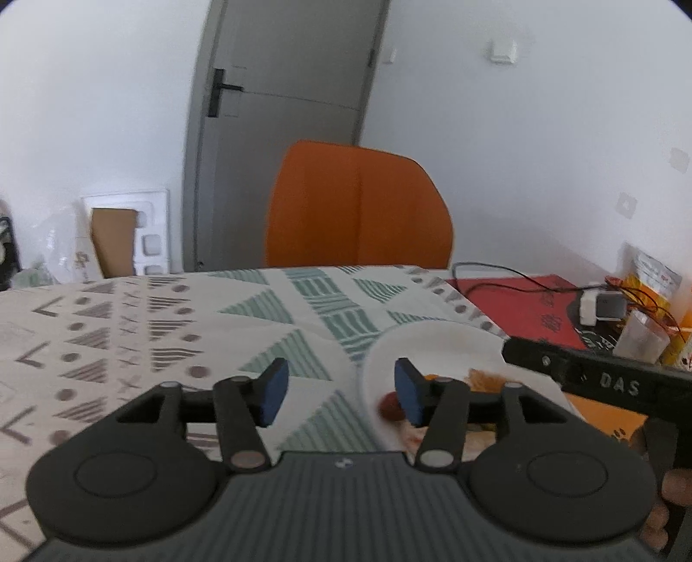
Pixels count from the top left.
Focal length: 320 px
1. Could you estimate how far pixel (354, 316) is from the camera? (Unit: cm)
~35.9 cm
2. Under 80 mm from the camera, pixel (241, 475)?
yes
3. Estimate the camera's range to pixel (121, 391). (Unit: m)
~0.200 m
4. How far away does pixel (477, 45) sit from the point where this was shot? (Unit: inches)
~32.6 in
